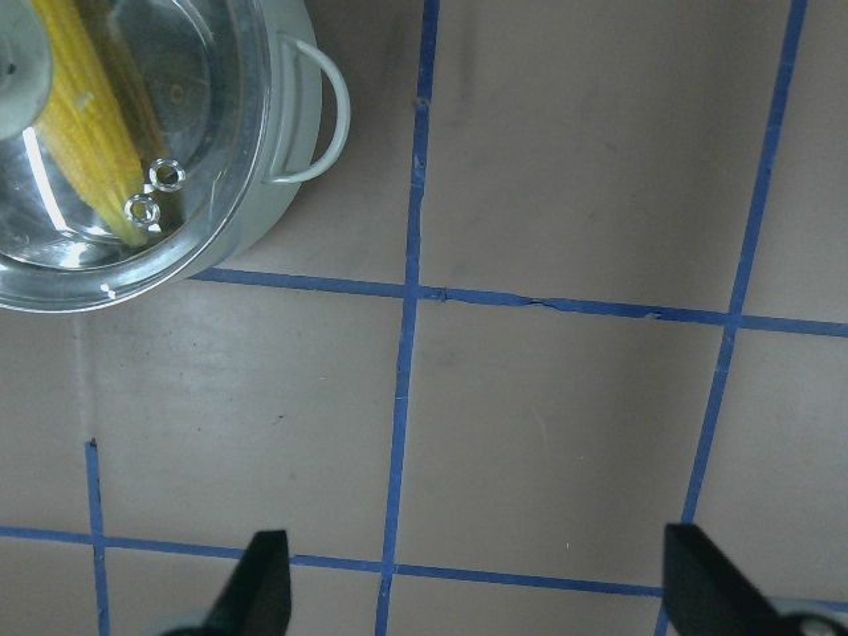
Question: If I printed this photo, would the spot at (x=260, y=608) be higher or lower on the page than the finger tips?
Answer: Lower.

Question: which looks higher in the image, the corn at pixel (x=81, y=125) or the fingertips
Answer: The corn at pixel (x=81, y=125).

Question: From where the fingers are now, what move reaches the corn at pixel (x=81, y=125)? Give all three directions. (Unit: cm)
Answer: 20.5 centimeters to the left / 14.4 centimeters up / 19.8 centimeters forward.

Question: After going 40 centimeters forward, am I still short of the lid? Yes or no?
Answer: No.

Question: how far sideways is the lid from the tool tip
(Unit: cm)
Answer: 19.4 centimeters to the left.

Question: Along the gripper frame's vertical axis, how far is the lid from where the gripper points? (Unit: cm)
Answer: 16.7 centimeters up.

